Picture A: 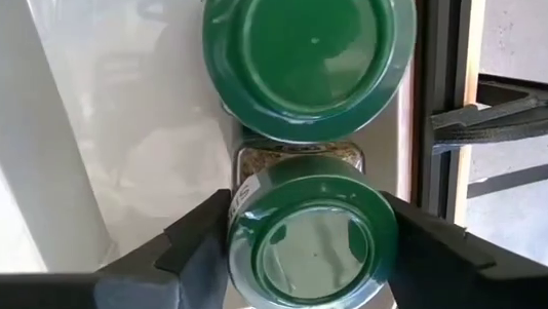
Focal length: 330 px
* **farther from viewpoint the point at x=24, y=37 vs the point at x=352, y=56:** The point at x=24, y=37.
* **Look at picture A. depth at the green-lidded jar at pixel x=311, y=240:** 0.083 metres.
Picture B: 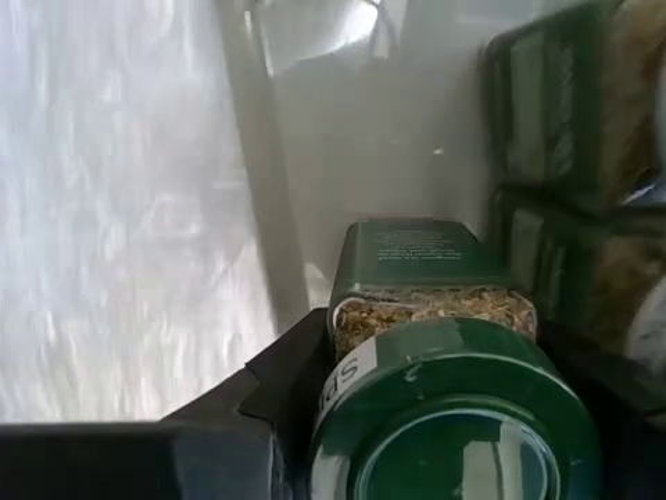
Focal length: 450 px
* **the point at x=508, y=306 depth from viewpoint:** 0.077 metres.
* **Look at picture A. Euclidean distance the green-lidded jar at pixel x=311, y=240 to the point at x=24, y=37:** 0.159 metres.
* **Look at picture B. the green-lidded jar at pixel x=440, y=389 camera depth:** 0.061 metres.
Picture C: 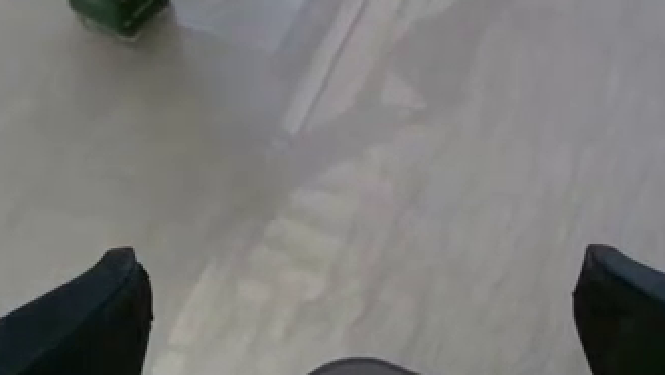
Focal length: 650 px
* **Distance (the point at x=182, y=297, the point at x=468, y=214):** 0.139 metres.
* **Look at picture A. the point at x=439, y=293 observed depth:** 0.070 metres.
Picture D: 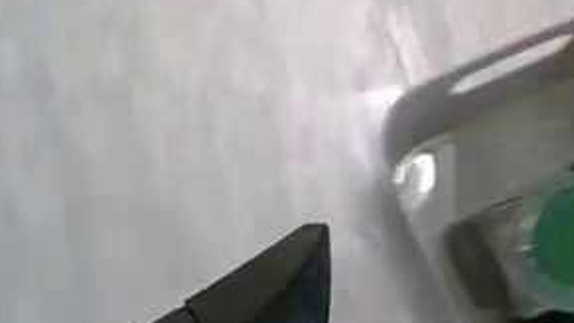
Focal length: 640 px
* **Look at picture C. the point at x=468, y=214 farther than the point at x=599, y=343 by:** 0.217 metres.
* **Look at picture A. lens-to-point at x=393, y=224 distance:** 0.085 metres.
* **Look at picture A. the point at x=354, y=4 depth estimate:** 0.071 metres.
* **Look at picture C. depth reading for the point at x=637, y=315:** 0.090 metres.
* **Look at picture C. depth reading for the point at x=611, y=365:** 0.097 metres.
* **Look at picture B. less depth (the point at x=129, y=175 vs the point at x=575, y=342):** The point at x=575, y=342.
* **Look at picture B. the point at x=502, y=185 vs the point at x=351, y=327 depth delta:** 0.075 metres.
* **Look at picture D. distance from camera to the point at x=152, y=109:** 0.333 metres.
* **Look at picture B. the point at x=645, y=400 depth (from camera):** 0.060 metres.
